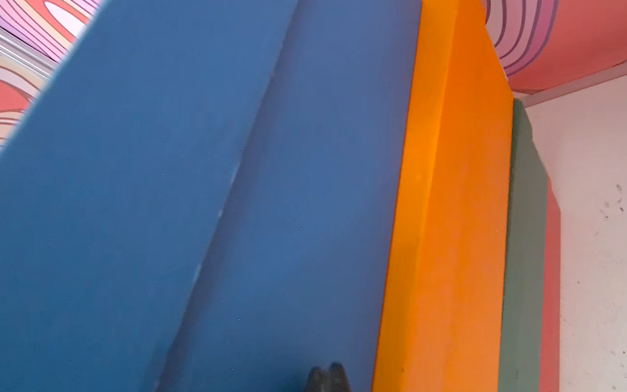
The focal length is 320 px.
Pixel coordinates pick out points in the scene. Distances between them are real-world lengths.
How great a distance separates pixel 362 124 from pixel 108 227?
9.5 centimetres

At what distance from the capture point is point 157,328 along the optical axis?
0.241 ft

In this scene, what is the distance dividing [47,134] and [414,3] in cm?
18.1

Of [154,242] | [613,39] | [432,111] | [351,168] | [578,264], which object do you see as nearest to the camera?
[154,242]

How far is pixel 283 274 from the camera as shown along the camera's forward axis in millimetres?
98

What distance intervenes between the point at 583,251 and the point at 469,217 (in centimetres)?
33.5

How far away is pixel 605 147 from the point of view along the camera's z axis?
16.15 inches

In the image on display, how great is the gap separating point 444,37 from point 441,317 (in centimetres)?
13.2

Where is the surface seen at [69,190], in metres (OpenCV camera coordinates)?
(-0.047, -0.001, 0.065)

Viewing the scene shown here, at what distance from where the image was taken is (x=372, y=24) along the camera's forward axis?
0.473 ft

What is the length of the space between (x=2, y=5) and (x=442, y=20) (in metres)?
0.810

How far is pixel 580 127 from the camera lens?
1.454 feet

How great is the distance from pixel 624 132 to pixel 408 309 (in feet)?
1.586

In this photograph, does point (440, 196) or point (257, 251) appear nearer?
point (257, 251)

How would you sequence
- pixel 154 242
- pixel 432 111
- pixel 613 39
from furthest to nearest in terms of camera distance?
pixel 613 39 → pixel 432 111 → pixel 154 242

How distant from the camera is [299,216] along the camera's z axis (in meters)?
0.104

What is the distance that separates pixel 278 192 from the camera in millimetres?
98

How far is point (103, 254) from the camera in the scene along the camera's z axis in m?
0.067

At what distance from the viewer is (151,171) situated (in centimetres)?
7.5

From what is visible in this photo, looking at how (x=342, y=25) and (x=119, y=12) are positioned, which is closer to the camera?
(x=119, y=12)

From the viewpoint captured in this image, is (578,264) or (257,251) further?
(578,264)

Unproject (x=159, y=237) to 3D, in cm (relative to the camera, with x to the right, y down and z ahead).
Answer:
(-3.5, 0.9, 7.5)

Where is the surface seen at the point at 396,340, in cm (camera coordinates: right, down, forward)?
(3.2, 5.2, 12.2)
